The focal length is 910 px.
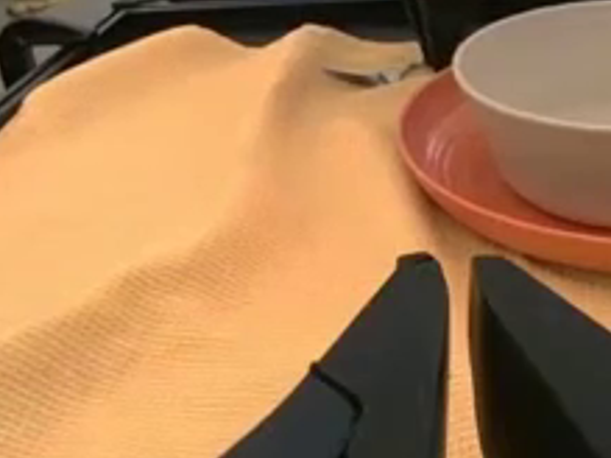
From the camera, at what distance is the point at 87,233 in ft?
1.530

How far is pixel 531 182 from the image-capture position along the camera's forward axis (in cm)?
40.4

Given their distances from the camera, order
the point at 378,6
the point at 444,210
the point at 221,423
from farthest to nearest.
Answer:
the point at 378,6
the point at 444,210
the point at 221,423

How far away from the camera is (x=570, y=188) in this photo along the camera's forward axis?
390 millimetres

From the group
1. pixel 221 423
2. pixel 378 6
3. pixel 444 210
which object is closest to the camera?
pixel 221 423

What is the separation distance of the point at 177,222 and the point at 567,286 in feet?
0.634

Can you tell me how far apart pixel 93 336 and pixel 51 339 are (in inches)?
0.63

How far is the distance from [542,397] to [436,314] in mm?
17

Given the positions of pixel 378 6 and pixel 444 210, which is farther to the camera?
pixel 378 6

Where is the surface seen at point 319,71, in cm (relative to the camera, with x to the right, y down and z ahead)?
(1.0, -11.0, 62.1)

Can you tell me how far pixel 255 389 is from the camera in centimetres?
35.5

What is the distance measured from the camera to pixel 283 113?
55.6 centimetres

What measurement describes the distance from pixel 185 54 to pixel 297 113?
0.133 meters

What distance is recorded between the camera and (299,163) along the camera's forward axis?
51.0 cm

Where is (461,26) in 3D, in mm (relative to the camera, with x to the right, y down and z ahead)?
(106, -137, 595)

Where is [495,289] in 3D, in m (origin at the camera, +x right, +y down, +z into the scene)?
(0.020, 0.006, 0.095)

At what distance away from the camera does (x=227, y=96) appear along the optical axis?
59.6cm

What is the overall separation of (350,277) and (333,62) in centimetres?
27.1

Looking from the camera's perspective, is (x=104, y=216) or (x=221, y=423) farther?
(x=104, y=216)

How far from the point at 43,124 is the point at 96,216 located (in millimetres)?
135

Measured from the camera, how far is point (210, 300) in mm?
402

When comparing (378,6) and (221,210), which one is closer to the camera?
(221,210)

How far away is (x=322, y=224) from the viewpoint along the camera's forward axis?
1.481ft
